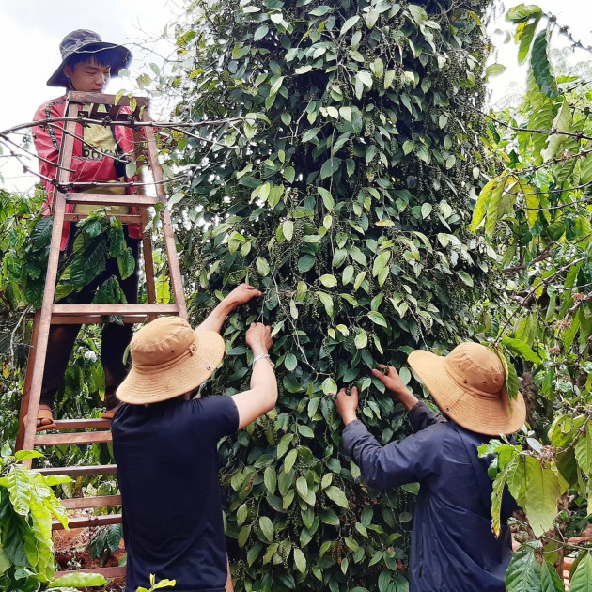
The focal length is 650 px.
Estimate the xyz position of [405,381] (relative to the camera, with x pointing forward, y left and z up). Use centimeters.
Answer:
(244, -41, -32)

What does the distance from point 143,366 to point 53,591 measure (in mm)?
919

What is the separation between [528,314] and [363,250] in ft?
2.23

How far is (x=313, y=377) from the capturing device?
8.18 ft

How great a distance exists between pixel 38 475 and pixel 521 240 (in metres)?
2.53

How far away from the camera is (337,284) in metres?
2.56

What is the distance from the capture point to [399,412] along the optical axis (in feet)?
8.13

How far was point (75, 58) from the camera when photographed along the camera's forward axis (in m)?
2.73

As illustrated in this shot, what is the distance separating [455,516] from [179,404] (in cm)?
93

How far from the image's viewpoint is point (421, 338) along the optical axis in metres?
2.60

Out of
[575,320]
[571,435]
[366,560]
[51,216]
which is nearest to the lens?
[571,435]

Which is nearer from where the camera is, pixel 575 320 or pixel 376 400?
pixel 575 320

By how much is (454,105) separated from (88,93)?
4.99 ft

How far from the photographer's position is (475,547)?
2021 mm

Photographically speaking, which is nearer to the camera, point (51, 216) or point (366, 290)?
point (366, 290)

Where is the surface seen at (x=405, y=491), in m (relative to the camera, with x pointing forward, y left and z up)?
(2.48, -0.42, -0.75)

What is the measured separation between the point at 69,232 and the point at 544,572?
7.20ft

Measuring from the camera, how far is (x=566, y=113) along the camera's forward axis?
69.9 inches

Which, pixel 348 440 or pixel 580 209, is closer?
pixel 348 440

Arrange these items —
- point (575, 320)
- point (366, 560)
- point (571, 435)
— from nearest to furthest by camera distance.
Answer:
point (571, 435), point (575, 320), point (366, 560)

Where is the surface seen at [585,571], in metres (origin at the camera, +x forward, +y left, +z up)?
(1.49, -0.67, -0.63)

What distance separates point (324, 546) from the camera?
2.29 m

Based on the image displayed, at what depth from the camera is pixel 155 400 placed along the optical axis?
199cm
